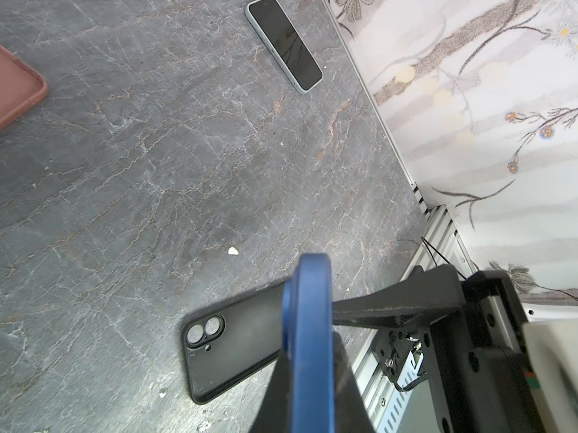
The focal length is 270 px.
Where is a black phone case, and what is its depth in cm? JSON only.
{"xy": [245, 345], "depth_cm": 30.0}
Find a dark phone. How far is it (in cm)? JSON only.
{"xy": [267, 12], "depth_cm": 43.2}
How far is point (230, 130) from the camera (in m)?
0.352
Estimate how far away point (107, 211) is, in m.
0.250
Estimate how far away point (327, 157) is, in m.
0.457
